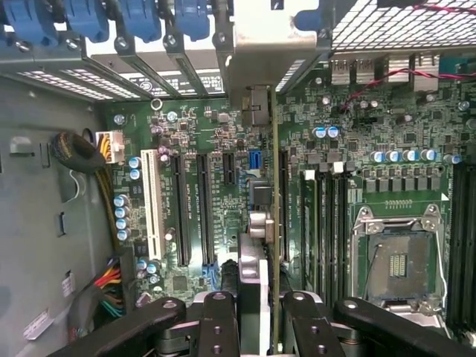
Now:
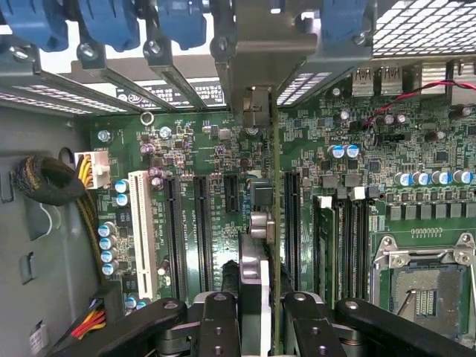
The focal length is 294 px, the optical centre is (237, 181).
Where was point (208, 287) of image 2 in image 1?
[209, 254]
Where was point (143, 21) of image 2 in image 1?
[163, 20]
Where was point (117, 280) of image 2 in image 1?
[130, 246]
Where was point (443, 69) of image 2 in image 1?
[407, 61]
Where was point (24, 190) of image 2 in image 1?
[60, 157]
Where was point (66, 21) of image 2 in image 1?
[108, 21]
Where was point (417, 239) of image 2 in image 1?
[390, 209]
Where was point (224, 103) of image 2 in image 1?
[223, 91]
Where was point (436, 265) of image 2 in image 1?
[407, 232]
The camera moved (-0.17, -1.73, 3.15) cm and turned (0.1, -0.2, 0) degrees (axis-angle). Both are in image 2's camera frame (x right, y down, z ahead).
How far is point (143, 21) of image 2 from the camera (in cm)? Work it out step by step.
Same point in image 1: (163, 20)
Lens distortion: small
Corrected for the turn = (163, 20) rotated by (-0.1, 0.2, 0) degrees = (164, 21)
Shift in x = 164 - 143 = 21 px
Pixels from centre = 164 - 237 = -73 px
Depth = (focal length * move right - pixels from centre * move ahead) / shift = (294 * (-0.17) - (-73) * 3.15) / 21 = (-49.98 - (-229.95)) / 21 = 179.97 / 21 = 8.6 cm
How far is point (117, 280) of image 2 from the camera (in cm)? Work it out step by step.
Same point in image 1: (130, 246)
Lens distortion: small
Corrected for the turn = (130, 246) rotated by (-0.1, 0.2, 0) degrees = (131, 246)
Shift in y = 246 - 280 = -34 px
Pixels from centre = 246 - 181 = 65 px
Depth = (focal length * move down - pixels from centre * move ahead) / shift = (294 * (-1.73) - 65 * 3.15) / (-34) = (-508.62 - 204.75) / (-34) = -713.37 / (-34) = 21.0 cm
